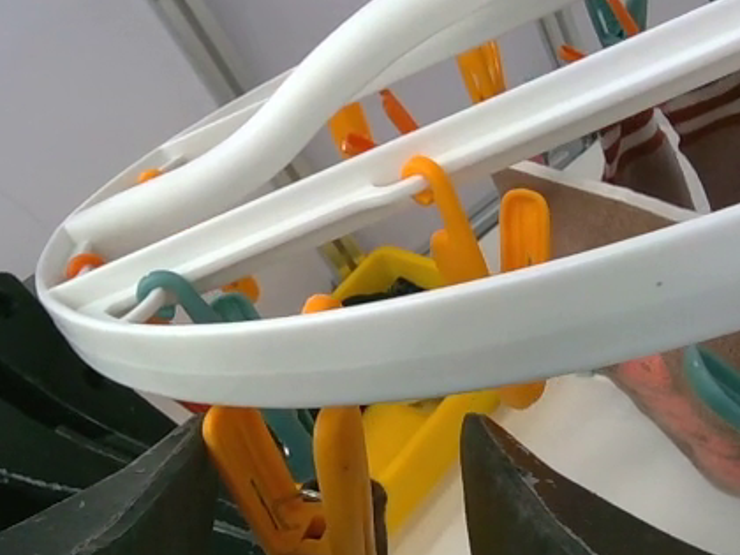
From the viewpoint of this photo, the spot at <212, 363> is 12 centimeters away.
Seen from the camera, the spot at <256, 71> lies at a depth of 70 centimeters.
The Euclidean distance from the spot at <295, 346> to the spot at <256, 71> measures 63 centimeters.
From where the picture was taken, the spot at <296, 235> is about 15 centimeters away.
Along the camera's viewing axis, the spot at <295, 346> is 11 centimeters out.
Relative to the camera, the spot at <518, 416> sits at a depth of 61 centimeters.
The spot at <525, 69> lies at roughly 85 centimeters from the camera.
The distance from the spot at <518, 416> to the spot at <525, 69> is 44 centimeters.
